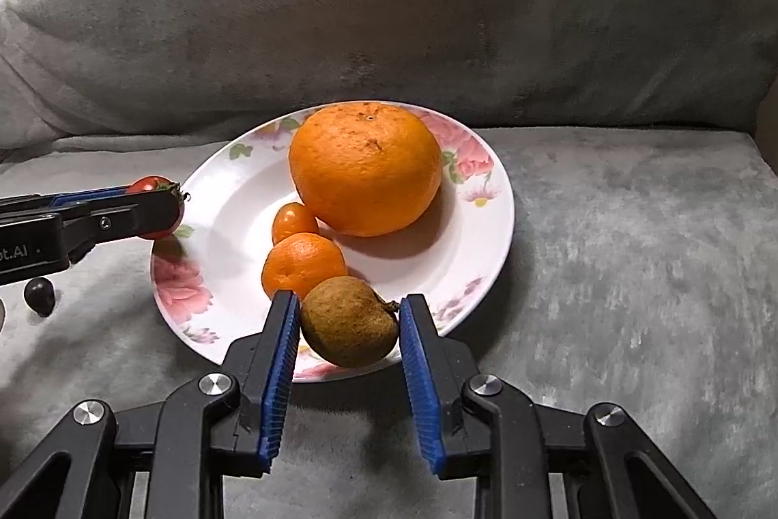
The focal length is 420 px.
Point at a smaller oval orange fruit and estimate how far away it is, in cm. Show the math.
Location: (301, 261)
Edge pixels: (262, 286), (336, 245)
Size in pixels = √((336 - 262)² + (286 - 245)²) = 85 px
True size ≈ 3.7 cm
Distance = focal length × true size / size in pixels = 420 × 3.7 / 85 = 18.3 cm
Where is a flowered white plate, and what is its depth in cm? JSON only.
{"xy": [206, 274], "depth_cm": 20.3}
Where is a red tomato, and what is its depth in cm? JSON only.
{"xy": [153, 181], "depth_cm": 18.4}
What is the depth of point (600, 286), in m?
0.165
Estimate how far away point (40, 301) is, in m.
0.220
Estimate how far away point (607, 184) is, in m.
0.206
